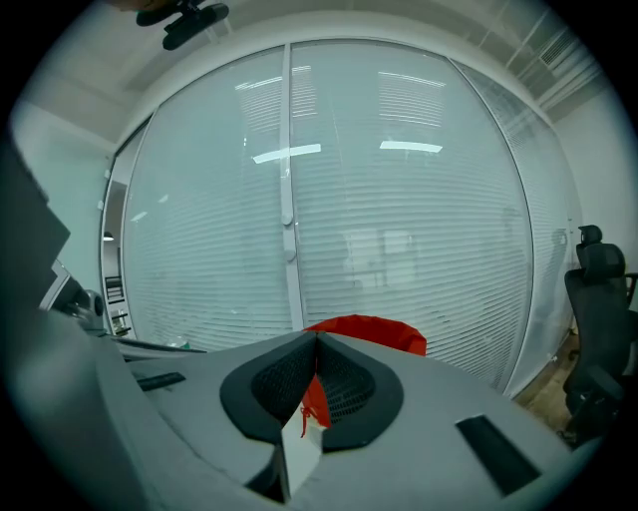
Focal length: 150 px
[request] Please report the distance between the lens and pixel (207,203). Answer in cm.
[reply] The depth is 44.5 cm.
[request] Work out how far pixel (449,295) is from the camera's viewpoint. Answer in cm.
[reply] Roughly 37.7 cm.
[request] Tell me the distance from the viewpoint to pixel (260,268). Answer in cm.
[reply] Around 42.5 cm.
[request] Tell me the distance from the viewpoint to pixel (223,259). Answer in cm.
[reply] Roughly 43.5 cm from the viewpoint.
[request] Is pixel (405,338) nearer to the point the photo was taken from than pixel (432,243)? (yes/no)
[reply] Yes
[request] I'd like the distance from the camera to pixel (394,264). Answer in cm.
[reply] The depth is 39.3 cm.
